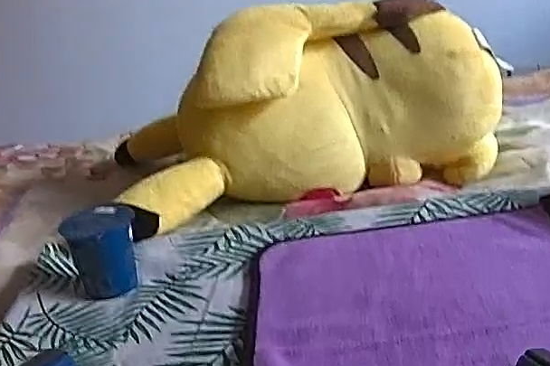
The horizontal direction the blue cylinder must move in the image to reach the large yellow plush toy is right.
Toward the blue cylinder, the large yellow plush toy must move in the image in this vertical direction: down.
